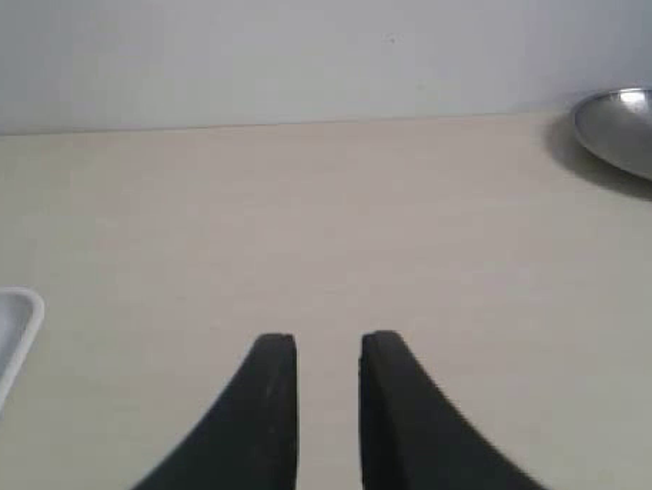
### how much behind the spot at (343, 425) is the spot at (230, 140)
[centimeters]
27

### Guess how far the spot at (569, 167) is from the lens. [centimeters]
60

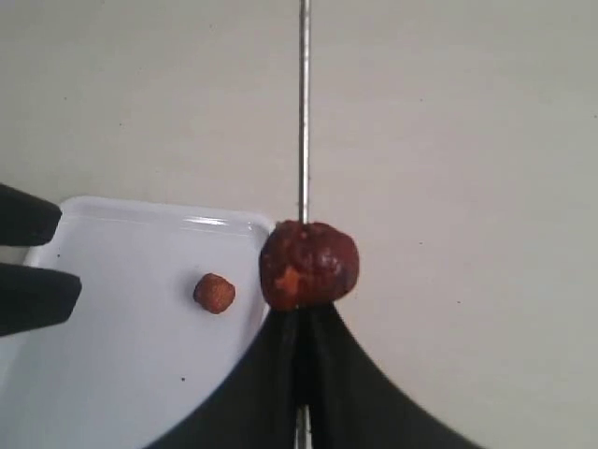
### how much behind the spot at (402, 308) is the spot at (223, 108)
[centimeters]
9

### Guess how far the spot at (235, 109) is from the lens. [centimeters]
36

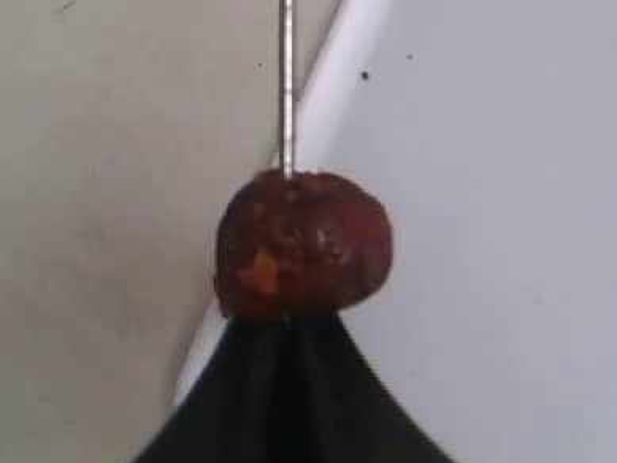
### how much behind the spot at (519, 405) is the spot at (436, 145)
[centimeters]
4

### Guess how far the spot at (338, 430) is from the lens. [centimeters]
8

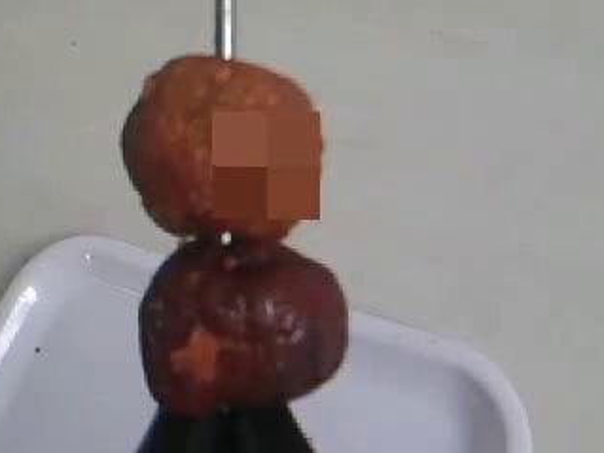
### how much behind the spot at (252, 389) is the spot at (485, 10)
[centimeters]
23

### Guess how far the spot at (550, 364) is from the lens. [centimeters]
27

